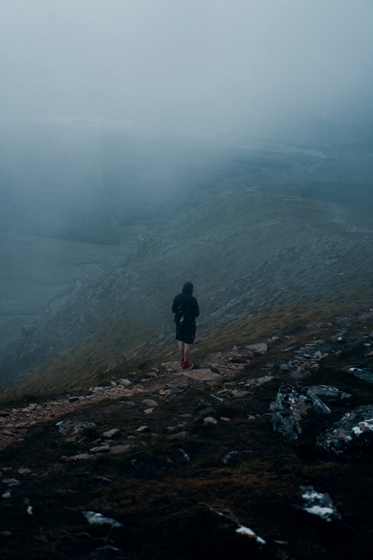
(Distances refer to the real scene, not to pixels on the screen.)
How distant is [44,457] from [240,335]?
19.2 metres

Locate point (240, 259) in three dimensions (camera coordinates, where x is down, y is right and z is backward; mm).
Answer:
(-3748, 9870, -71750)

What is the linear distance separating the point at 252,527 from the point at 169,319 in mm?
55288

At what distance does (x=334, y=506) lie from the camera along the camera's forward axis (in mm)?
6395

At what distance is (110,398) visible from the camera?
1335 cm

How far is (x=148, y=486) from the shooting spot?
7.21 metres

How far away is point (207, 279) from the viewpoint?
69938 mm

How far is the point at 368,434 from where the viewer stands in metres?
8.21

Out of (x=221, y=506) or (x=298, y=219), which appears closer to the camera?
(x=221, y=506)

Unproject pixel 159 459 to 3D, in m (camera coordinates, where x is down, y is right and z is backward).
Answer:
(3.93, -0.59, -8.52)

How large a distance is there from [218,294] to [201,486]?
168ft

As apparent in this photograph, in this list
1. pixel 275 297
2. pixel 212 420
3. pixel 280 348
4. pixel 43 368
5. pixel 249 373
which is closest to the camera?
pixel 212 420

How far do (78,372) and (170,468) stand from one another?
4246cm

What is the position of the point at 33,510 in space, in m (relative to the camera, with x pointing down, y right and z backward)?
(3.87, -2.57, -6.54)

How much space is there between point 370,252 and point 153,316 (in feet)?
117

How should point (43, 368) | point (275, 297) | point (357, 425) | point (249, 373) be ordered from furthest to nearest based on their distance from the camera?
point (43, 368) > point (275, 297) > point (249, 373) > point (357, 425)

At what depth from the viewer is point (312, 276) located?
44.1 meters

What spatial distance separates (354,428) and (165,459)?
414 centimetres

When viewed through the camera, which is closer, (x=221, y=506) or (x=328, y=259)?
(x=221, y=506)

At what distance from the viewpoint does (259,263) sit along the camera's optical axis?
208 feet

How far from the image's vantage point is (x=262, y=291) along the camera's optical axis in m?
48.9

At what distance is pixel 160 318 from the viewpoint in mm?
63219
